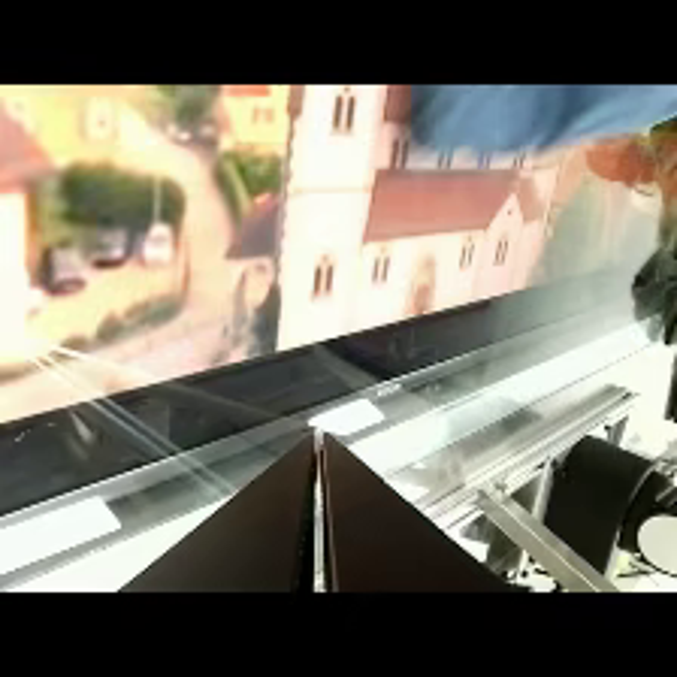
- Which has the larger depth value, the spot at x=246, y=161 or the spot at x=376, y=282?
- The more distant is the spot at x=376, y=282.
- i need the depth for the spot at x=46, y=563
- 32.4 centimetres from the camera.
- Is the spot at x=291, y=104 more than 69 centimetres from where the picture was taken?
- nope
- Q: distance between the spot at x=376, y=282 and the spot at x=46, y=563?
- ~23.0 centimetres
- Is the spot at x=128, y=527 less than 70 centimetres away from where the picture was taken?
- yep
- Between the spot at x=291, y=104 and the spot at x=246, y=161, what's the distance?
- My estimate is 3.4 centimetres.
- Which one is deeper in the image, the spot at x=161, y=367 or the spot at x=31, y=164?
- The spot at x=161, y=367 is the more distant one.
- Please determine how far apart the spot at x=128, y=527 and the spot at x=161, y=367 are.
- I get 8.4 centimetres.
